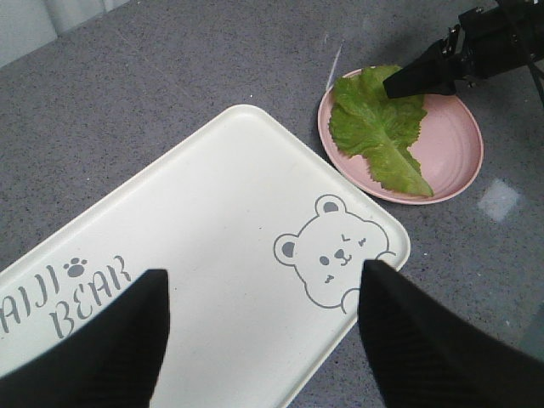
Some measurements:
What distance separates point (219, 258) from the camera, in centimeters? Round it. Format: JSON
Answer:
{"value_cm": 43}
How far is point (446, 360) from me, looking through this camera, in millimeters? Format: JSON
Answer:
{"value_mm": 72}
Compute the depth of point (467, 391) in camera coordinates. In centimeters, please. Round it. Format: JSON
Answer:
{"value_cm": 6}
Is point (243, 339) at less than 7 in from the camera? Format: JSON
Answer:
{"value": false}
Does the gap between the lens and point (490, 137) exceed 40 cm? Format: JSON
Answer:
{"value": true}
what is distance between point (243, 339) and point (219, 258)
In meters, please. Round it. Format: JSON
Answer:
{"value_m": 0.08}
